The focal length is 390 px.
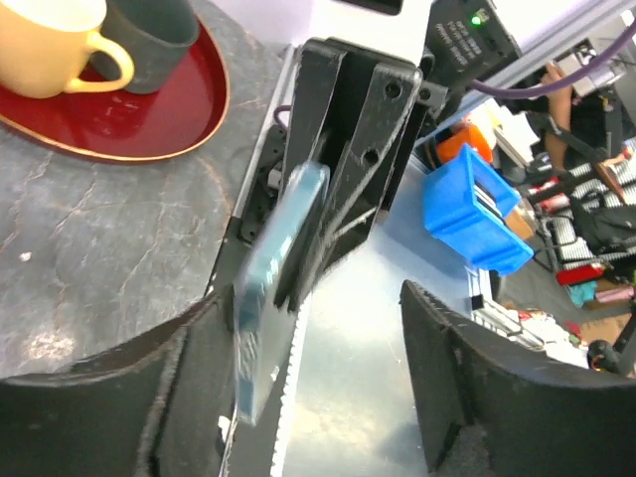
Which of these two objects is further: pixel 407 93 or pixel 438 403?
pixel 407 93

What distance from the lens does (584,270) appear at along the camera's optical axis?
3644 millimetres

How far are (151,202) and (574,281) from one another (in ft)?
13.870

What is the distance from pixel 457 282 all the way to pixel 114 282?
23.69 inches

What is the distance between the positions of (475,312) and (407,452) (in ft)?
1.090

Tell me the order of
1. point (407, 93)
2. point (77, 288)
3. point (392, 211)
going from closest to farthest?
point (407, 93) → point (77, 288) → point (392, 211)

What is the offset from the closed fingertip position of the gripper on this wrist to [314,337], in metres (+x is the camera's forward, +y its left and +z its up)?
(0.321, 0.010, -0.099)

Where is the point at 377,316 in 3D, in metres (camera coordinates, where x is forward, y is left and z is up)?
(0.559, -0.076, -0.110)

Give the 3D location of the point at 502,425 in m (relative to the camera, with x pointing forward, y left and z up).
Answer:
(0.064, -0.029, -0.031)

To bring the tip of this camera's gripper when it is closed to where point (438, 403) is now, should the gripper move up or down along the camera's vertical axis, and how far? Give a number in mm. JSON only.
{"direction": "down", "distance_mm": 22}

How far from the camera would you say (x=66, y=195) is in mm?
344

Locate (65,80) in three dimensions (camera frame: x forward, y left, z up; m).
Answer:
(0.341, 0.230, 0.141)

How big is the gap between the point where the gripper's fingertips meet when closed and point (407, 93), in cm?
9.7

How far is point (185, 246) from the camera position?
404 mm

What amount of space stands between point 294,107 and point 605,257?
4.218m

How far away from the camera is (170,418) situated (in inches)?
3.12

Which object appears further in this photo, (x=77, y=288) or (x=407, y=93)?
(x=77, y=288)

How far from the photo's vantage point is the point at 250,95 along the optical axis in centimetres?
55.7

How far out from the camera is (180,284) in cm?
38.5

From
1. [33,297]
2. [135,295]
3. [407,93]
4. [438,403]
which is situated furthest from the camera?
[135,295]

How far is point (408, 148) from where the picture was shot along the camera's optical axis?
0.216 meters

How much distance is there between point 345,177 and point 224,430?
0.288 m

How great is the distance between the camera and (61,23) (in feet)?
0.943

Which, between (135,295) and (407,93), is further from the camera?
(135,295)

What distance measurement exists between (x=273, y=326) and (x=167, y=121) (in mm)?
367

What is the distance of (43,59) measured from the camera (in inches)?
12.16

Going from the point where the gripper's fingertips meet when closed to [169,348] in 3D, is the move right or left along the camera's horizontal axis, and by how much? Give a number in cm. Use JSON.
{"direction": "left", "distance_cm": 3.2}
